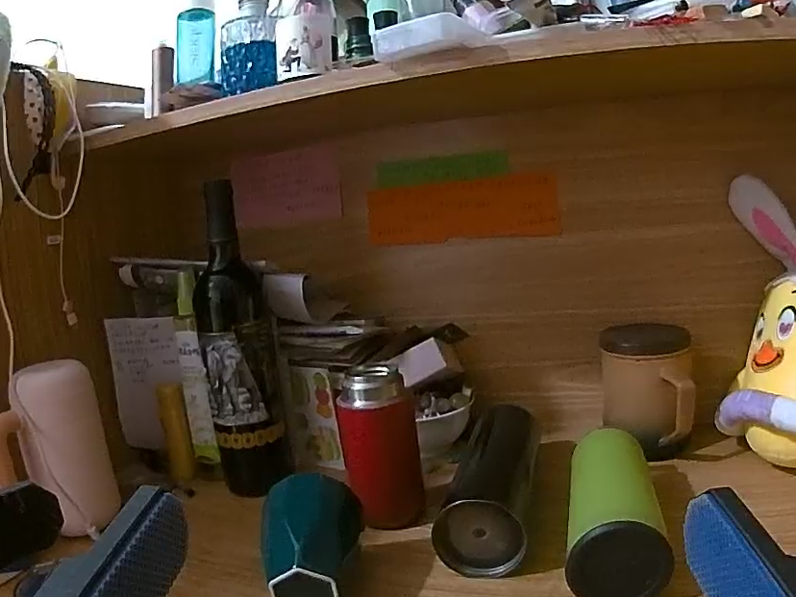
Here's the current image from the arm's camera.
Prompt: How much jaw opening does the red tumbler require? (in cm)
Response: Something like 5.9 cm.

Prompt: Work out how far the cup at pixel (x=312, y=515) is from the tan mug at pixel (x=644, y=360). (in cm)
Response: Looks like 31.4 cm.

Prompt: Estimate the camera's range to the dark bottle. (in cm)
Response: Roughly 50.6 cm from the viewpoint.

Prompt: Which object lies further away from the lens, the tan mug at pixel (x=644, y=360) or the cup at pixel (x=312, y=515)?
Response: The farther one is the tan mug.

